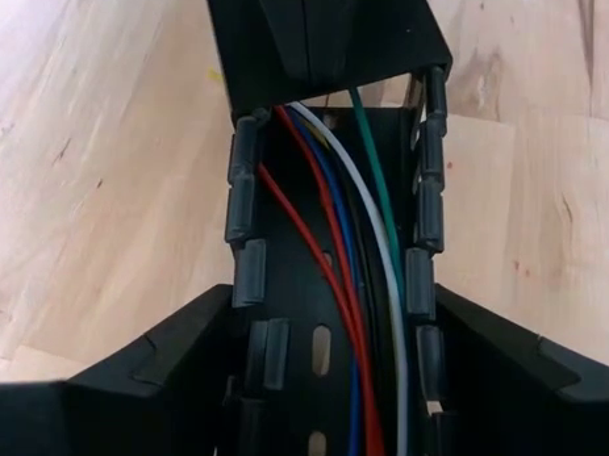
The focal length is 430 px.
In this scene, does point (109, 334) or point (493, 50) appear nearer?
point (109, 334)

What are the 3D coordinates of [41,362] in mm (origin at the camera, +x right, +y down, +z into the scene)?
(-73, 37, 115)

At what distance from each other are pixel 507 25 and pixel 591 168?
0.063 meters

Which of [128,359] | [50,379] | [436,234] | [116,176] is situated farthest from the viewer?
[116,176]

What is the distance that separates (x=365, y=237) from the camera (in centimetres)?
9.3

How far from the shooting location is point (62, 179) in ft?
0.447

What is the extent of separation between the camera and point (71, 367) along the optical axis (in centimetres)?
11.5

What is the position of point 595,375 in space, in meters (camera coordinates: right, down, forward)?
(0.043, 0.022, 0.063)

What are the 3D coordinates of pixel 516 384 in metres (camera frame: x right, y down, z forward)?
(0.033, 0.025, 0.067)

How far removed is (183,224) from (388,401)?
0.079 metres

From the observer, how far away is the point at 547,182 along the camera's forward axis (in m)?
0.135

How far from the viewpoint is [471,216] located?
13.1 centimetres

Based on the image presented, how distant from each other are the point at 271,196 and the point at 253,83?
27 millimetres

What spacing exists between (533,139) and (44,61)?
17.5 centimetres

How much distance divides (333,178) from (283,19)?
36mm

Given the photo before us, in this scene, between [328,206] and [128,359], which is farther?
[328,206]

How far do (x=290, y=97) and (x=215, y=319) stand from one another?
0.172 feet

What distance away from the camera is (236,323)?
89mm

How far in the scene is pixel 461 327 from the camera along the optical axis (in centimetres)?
8.3

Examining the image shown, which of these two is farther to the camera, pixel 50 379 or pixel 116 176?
pixel 116 176

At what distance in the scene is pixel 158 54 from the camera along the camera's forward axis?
15.5cm

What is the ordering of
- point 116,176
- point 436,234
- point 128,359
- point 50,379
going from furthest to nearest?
point 116,176 → point 50,379 → point 436,234 → point 128,359

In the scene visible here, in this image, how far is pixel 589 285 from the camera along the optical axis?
0.122m
